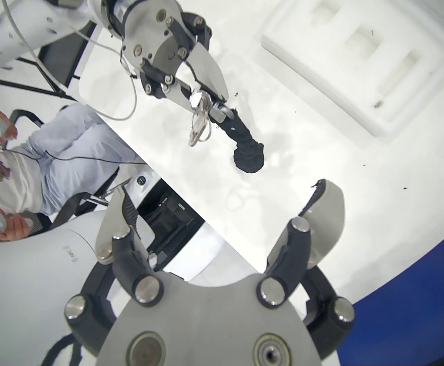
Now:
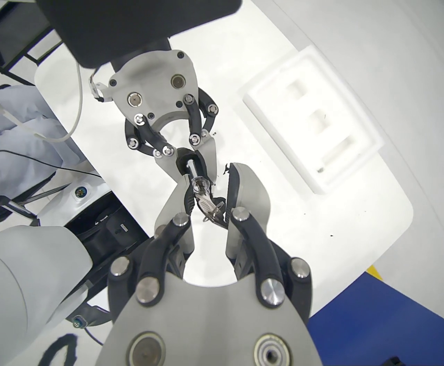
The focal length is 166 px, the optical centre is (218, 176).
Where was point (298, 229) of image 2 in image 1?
[357, 185]
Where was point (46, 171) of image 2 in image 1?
[111, 168]
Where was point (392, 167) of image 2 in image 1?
out of view
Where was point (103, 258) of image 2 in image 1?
[169, 233]
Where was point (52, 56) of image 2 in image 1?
[86, 67]
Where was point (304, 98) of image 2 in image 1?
[338, 17]
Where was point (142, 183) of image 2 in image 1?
[179, 161]
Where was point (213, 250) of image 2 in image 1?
[256, 216]
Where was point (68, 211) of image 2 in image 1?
[136, 197]
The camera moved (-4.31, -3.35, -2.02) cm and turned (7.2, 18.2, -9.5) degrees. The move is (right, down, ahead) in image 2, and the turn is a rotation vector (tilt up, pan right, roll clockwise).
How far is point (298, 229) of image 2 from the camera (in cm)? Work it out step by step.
Match in image 1: (357, 185)
Lens distortion: too large to triangulate
Depth ≈ 41.4 cm
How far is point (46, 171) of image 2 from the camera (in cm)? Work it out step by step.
Match in image 1: (111, 168)
Lens distortion: too large to triangulate
Depth ≈ 55.1 cm
